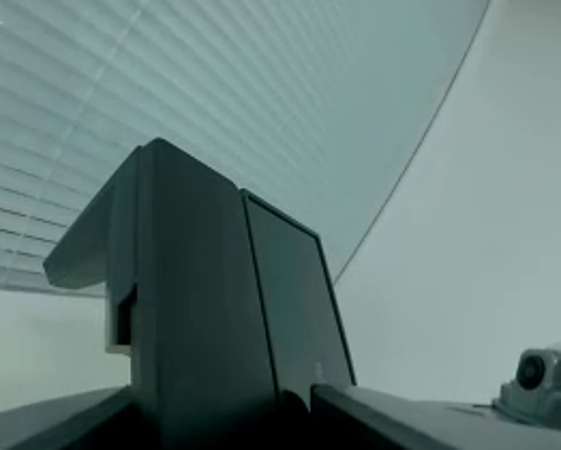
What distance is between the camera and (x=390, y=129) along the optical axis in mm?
808

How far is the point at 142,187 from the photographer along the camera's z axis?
105 mm

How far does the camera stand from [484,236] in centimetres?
91.3

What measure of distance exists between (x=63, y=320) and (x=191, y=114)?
284 millimetres

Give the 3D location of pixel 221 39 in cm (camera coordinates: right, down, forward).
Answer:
(-6.3, -21.7, 34.4)

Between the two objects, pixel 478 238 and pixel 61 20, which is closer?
pixel 61 20

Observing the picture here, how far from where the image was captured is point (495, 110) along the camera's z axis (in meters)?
0.96

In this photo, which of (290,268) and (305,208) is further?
(305,208)

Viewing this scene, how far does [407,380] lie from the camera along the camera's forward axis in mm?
910

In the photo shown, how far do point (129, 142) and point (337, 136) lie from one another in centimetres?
42.4

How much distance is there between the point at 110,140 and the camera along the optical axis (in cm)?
30.4

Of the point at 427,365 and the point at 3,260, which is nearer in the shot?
the point at 3,260

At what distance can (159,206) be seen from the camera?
103mm

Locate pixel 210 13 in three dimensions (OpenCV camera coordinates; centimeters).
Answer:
(-7.0, -23.4, 31.6)

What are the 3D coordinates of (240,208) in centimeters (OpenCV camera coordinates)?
(-1.6, -0.7, 13.0)

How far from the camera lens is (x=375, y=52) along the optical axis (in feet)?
1.95

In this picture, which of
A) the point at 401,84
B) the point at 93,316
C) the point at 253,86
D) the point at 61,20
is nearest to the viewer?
the point at 61,20

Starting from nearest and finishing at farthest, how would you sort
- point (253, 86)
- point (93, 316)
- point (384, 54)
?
1. point (93, 316)
2. point (253, 86)
3. point (384, 54)

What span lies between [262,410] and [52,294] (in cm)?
34.7

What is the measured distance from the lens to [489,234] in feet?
2.98

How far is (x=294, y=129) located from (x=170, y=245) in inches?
18.17

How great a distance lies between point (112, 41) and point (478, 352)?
3.604 ft

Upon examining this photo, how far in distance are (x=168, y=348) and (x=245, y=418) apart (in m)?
0.04
